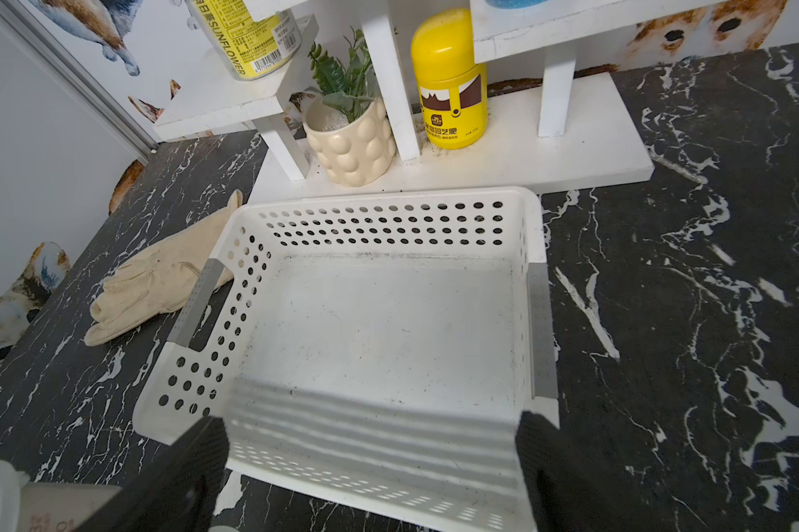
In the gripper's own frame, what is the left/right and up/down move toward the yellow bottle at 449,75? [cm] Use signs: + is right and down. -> (7.2, -8.6)
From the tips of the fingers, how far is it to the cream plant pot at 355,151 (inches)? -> 12.2
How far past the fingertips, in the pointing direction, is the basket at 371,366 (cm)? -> 15.8
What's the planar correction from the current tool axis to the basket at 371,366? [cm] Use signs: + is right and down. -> (-0.2, 13.6)
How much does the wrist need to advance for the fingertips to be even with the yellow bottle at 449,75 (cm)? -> 29.2
